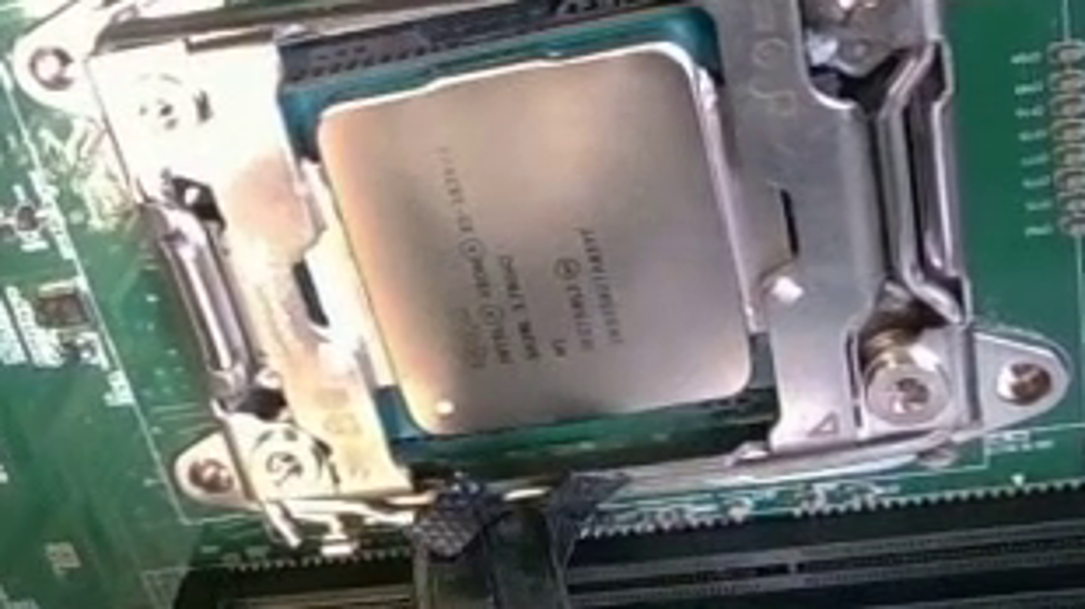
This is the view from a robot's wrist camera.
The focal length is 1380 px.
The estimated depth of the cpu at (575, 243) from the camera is 13.9 cm.
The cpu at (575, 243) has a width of 4.0 cm.
